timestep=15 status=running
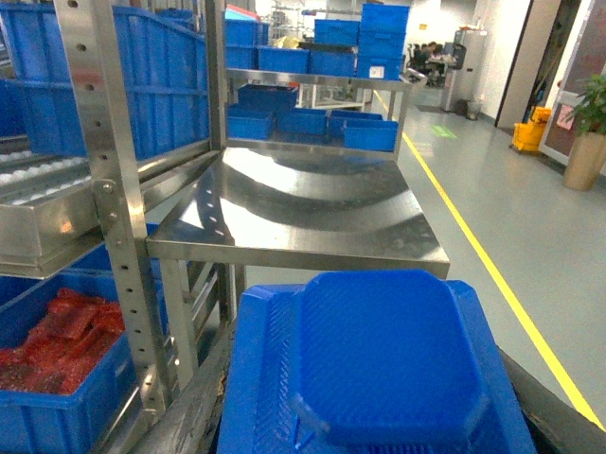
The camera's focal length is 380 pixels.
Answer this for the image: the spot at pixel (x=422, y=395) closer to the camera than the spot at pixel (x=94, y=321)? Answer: Yes
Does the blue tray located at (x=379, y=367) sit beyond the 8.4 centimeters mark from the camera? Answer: No
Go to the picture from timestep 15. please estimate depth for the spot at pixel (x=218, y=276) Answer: About 145.7 centimeters.
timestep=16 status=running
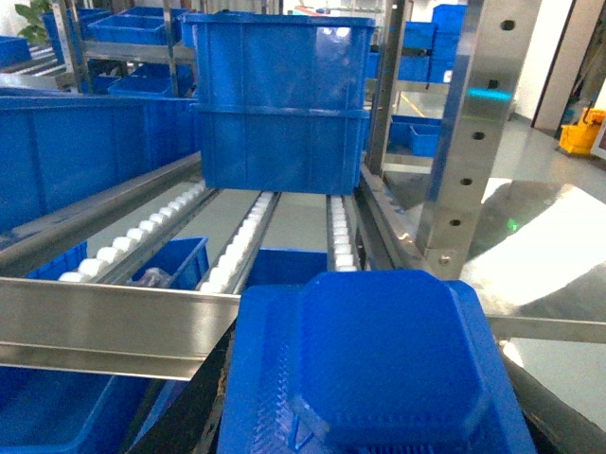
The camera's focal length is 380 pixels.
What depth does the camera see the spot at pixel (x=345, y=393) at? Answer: The camera is 6.1 centimeters from the spot at pixel (x=345, y=393).
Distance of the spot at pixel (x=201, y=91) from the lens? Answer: The spot at pixel (x=201, y=91) sits about 71.7 centimeters away.
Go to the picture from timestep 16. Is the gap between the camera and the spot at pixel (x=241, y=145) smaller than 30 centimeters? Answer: No
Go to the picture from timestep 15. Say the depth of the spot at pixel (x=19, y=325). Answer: It's roughly 96.8 centimeters from the lens.
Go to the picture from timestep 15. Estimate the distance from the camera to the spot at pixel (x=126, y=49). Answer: About 84.2 centimeters from the camera.
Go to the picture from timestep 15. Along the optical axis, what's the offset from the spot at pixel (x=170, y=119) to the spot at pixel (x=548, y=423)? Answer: Roughly -93.8 centimeters.
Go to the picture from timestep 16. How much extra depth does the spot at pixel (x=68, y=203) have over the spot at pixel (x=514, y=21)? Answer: It's 24.5 centimeters deeper.
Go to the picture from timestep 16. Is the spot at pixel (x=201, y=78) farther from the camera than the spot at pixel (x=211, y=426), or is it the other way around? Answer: The spot at pixel (x=201, y=78), it's more distant.
